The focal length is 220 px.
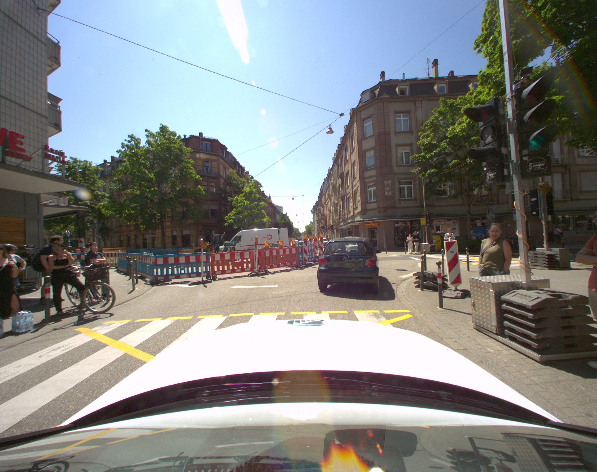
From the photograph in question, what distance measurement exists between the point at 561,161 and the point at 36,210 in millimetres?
39699

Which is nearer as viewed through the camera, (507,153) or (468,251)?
(507,153)

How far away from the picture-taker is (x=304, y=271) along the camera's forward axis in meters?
9.78

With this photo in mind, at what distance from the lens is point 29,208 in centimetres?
798

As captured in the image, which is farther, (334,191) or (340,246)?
(334,191)

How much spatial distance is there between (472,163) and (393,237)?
23.9 m

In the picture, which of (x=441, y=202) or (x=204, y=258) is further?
(x=441, y=202)

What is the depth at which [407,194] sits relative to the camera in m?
23.3

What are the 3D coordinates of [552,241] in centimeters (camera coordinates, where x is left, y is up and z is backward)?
(-2344, -62, -2094)

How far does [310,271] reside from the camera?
9.88m

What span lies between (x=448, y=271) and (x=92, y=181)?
5774 centimetres

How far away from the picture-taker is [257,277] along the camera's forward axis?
28.5ft

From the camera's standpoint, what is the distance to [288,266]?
11.5m

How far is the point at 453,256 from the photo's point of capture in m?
5.68

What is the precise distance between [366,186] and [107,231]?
46.2 metres

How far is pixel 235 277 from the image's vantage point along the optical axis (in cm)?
892

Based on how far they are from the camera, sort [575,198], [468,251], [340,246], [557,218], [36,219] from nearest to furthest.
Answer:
[340,246]
[36,219]
[468,251]
[575,198]
[557,218]

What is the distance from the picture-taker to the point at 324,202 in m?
64.2

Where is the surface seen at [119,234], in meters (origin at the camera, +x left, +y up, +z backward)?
(35.83, -0.04, -43.70)

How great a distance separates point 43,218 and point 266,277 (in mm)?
8629

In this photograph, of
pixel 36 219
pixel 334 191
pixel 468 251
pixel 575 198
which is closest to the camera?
pixel 36 219

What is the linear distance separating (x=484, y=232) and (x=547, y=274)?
5.67 meters

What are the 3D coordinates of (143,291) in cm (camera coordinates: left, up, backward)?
(522, -184, -732)
